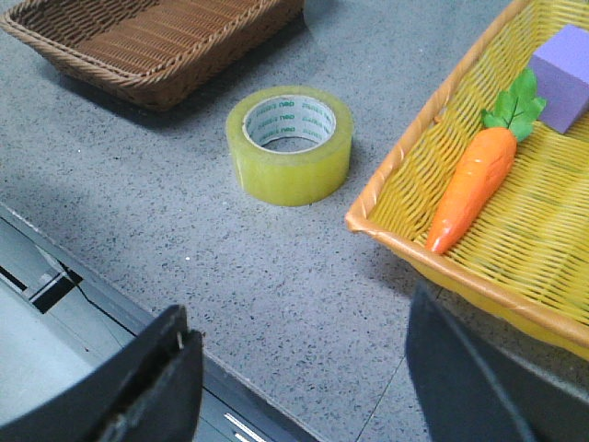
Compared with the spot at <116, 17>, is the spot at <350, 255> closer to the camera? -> yes
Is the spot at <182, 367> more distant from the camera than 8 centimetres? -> yes
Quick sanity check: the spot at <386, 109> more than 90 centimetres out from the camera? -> no
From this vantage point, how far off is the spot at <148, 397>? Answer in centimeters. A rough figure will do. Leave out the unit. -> 8
